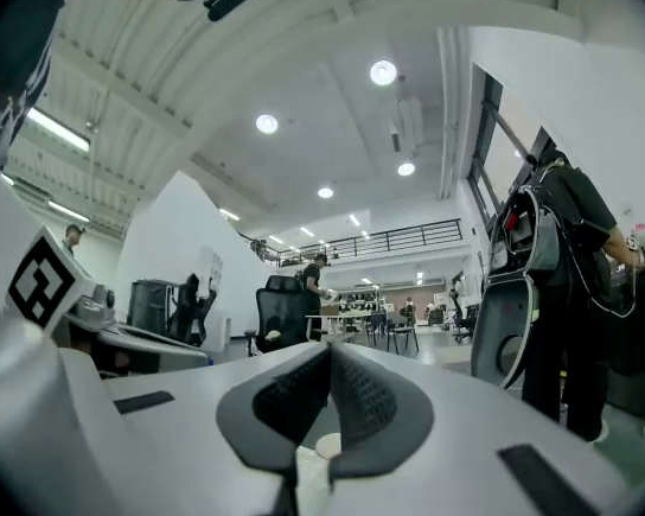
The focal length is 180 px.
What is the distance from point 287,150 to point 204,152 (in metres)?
3.07

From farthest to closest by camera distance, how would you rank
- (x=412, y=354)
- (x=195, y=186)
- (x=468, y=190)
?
(x=468, y=190)
(x=195, y=186)
(x=412, y=354)

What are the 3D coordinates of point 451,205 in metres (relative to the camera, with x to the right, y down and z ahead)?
(4.653, -1.902, 5.476)

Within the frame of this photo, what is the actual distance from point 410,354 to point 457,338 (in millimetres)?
1798

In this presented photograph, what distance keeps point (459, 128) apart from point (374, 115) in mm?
2313

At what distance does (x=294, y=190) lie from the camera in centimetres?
725.4

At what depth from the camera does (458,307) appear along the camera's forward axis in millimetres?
3230

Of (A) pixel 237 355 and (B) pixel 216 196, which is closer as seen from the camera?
(A) pixel 237 355

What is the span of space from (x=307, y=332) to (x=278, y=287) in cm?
54.9

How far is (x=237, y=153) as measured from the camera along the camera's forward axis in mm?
5486

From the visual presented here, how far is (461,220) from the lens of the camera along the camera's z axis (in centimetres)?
498.3

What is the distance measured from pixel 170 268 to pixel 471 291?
24.107 feet

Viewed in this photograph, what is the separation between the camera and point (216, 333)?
3.00 meters

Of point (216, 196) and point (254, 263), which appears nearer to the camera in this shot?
point (254, 263)

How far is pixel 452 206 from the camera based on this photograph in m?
5.44

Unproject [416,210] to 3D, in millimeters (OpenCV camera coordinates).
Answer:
(3522, -1785, 6093)

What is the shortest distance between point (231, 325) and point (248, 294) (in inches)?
40.47

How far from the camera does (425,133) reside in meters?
4.05

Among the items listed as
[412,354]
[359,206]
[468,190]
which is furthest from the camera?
[359,206]

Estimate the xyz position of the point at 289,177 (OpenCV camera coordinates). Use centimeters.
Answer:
(-129.1, -313.0, 659.8)

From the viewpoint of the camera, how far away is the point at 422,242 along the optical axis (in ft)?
18.78

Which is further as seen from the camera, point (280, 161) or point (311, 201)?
point (311, 201)

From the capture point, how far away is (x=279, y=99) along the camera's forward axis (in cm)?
383.2
